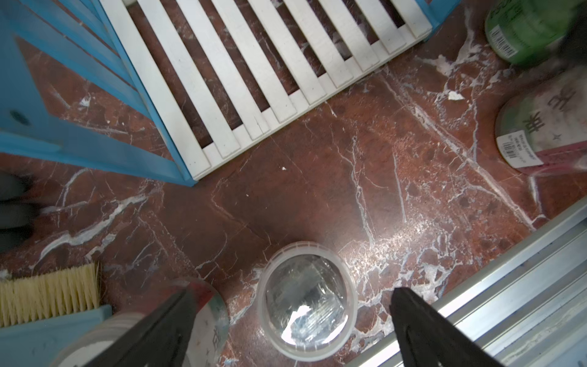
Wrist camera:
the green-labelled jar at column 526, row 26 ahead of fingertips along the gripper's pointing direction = 0.17 m
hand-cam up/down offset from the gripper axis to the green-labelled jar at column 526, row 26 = up: 0.12 m
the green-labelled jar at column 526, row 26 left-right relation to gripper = right
